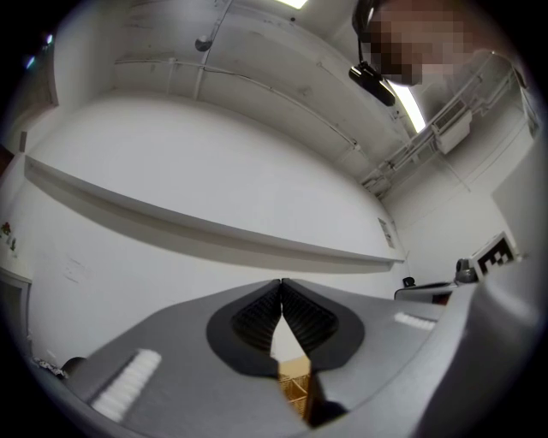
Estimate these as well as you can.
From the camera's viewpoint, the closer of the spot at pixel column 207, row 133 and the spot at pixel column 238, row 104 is the spot at pixel column 207, row 133.
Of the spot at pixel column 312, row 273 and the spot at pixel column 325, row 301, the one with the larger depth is the spot at pixel column 312, row 273.
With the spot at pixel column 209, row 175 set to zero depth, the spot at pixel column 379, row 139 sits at 101 cm.
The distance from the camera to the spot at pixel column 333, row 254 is 105 cm.
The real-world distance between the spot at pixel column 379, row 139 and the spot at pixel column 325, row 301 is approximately 289 cm.
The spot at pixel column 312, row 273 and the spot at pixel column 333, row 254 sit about 28 cm from each other.
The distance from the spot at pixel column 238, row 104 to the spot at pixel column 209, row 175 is 134 cm.
